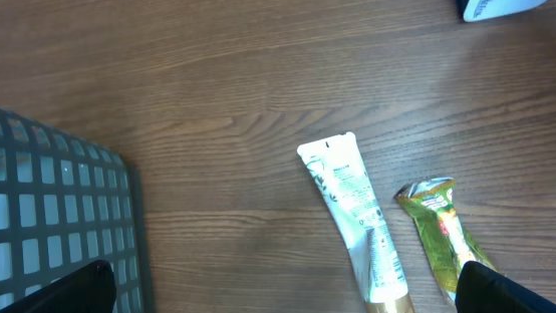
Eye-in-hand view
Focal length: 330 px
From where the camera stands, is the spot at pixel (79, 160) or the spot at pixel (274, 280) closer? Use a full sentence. Measured from the camera, the closer of the spot at pixel (79, 160) and the spot at pixel (274, 280) is the spot at pixel (79, 160).
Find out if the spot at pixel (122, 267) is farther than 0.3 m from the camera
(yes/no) yes
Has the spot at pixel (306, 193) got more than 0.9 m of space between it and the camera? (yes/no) no
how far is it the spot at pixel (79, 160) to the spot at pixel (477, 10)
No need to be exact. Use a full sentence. Measured point to point, the spot at pixel (79, 160) and the spot at pixel (477, 10) are 0.46 m apart.
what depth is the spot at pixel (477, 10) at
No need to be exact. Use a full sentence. Seen from the camera, the spot at pixel (477, 10) lies at a depth of 0.36 m.
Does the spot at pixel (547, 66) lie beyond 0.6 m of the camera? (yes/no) no
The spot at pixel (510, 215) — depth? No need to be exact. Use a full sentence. The spot at pixel (510, 215) is at a depth of 0.35 m.
